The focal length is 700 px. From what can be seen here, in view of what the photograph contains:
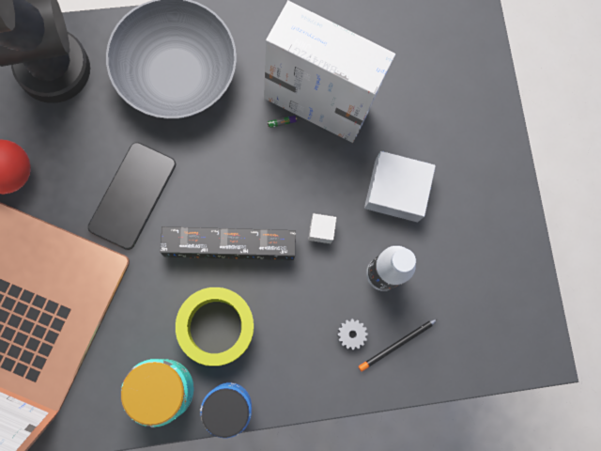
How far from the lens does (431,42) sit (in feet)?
3.689

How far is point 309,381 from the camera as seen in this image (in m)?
1.011

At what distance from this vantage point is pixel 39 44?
0.917 m

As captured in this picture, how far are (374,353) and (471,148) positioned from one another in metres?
0.355

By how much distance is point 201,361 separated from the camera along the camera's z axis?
0.960 metres

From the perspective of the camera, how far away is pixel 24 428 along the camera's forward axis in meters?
0.917

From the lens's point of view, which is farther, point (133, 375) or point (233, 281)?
point (233, 281)

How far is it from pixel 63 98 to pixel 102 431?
49.3 cm

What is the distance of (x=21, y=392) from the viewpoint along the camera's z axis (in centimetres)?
97.1

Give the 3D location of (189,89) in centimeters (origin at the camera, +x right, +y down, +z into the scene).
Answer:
(-17.2, -21.0, 107.8)

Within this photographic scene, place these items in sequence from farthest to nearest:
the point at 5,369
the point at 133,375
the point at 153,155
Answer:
the point at 153,155, the point at 5,369, the point at 133,375

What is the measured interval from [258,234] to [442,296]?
29.3 centimetres

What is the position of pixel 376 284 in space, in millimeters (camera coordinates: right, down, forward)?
(110, 85, 1011)

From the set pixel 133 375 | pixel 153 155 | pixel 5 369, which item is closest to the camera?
pixel 133 375

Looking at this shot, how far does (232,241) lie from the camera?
997 mm

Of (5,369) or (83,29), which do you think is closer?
(5,369)

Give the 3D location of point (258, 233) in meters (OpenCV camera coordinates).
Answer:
(-0.060, 0.011, 1.002)

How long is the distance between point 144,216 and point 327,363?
0.345m

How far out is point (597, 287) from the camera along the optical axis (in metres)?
1.786

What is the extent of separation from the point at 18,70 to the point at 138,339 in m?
0.435

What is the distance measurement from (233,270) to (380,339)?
24.1cm

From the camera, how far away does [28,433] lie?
91.2 cm

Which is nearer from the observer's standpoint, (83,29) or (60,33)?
(60,33)
